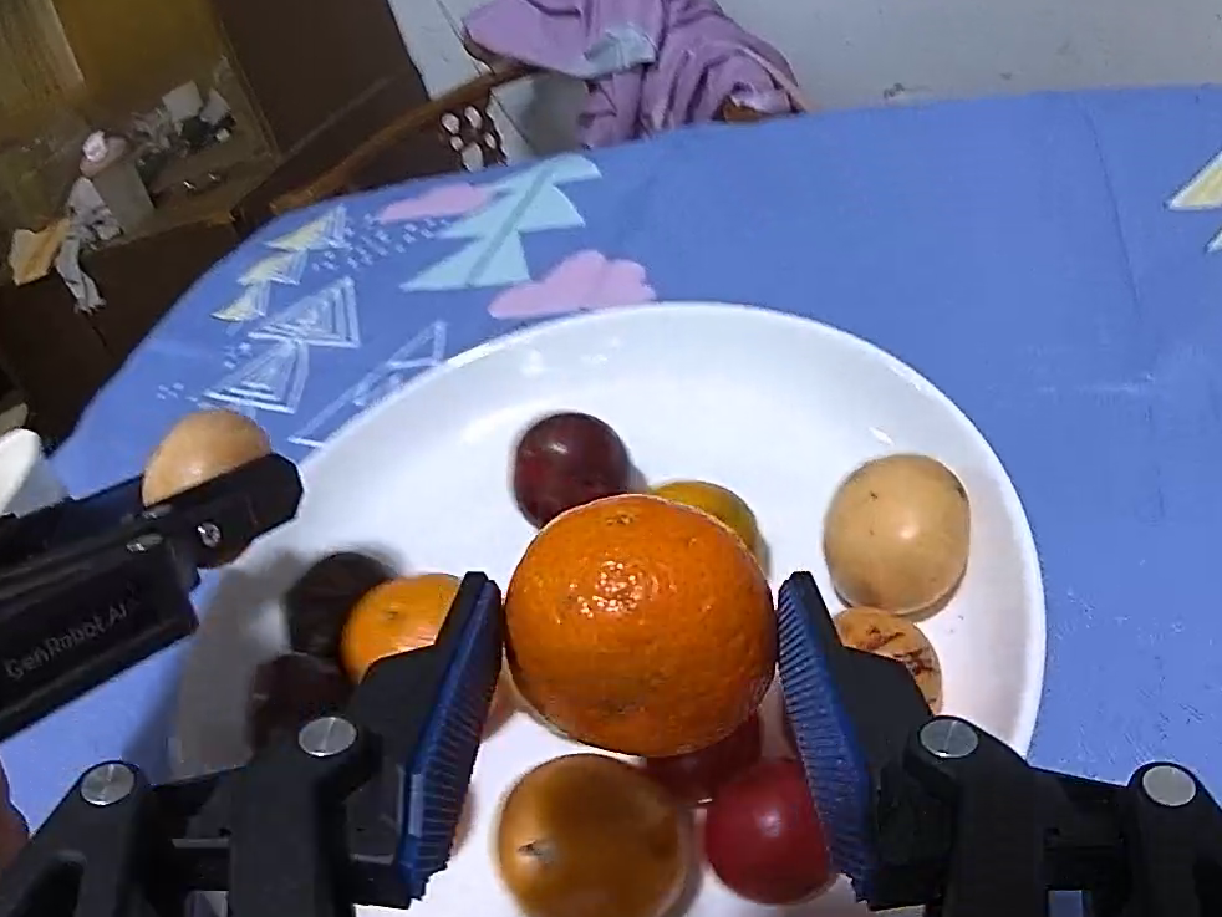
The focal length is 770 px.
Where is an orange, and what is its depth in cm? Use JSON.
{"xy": [640, 621], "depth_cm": 10.6}
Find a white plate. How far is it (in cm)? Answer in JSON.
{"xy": [675, 360], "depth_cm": 28.1}
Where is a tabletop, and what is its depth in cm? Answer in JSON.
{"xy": [1138, 244], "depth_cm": 28.8}
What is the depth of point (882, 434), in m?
0.23
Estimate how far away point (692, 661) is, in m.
0.11
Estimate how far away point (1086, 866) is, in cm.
6.1
